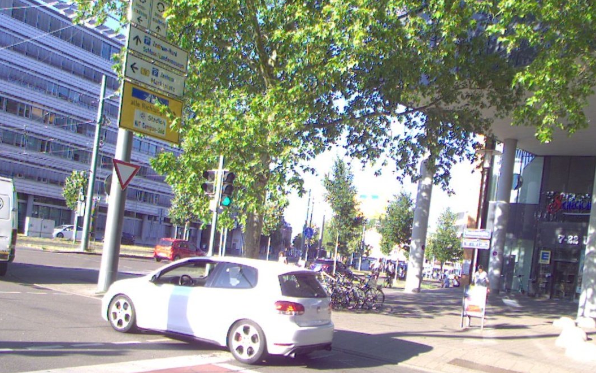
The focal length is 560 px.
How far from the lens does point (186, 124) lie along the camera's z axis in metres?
15.1

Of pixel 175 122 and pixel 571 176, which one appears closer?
pixel 175 122

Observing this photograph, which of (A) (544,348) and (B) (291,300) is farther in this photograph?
(A) (544,348)

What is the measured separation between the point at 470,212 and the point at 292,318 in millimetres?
34475

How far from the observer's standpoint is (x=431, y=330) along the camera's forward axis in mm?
14453

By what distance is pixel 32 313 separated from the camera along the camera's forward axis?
986 centimetres

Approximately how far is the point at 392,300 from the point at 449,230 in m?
30.8

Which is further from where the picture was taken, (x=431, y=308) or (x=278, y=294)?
(x=431, y=308)

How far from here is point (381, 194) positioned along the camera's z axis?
4950cm

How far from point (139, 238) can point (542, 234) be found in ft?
191

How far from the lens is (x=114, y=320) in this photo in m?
9.16

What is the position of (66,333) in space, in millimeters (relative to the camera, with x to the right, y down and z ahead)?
(-3579, 2166, 8341)

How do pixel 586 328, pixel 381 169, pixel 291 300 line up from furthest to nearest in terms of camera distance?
pixel 586 328 → pixel 381 169 → pixel 291 300

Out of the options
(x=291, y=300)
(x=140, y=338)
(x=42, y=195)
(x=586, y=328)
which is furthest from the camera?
(x=42, y=195)

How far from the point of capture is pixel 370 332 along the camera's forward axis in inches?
475

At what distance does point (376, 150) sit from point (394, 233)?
28.0m

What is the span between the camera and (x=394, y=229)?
45482 millimetres

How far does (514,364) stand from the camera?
32.7 feet

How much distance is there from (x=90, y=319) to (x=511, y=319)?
1700 centimetres

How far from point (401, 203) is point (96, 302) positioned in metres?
36.1

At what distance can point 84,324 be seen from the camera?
9.48 metres

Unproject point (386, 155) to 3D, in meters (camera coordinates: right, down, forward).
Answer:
(2.82, -0.93, 18.09)

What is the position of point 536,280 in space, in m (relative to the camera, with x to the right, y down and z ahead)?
(15.13, 5.72, 35.22)
